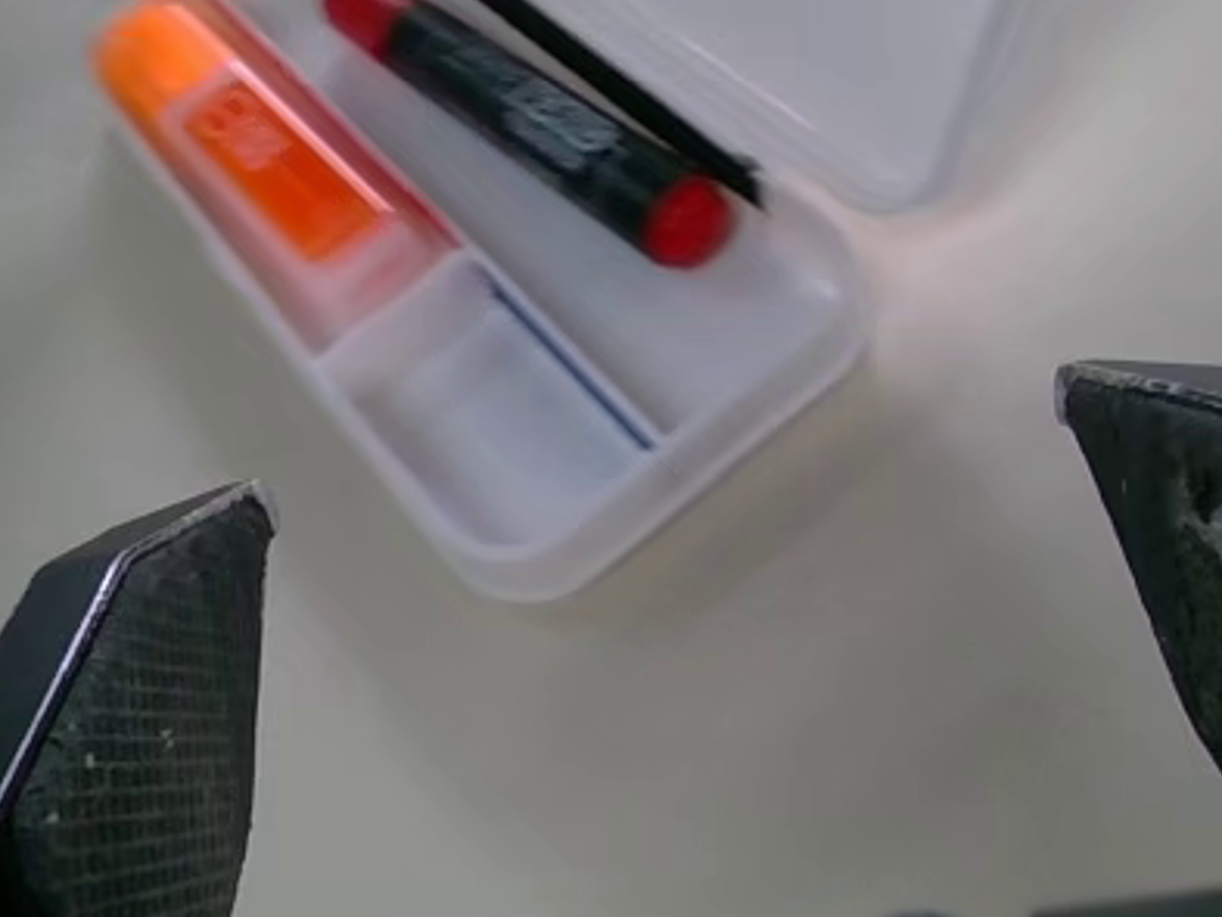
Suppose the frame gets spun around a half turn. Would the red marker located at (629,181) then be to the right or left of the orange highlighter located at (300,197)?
left
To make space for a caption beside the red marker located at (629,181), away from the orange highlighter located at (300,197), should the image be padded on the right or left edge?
right
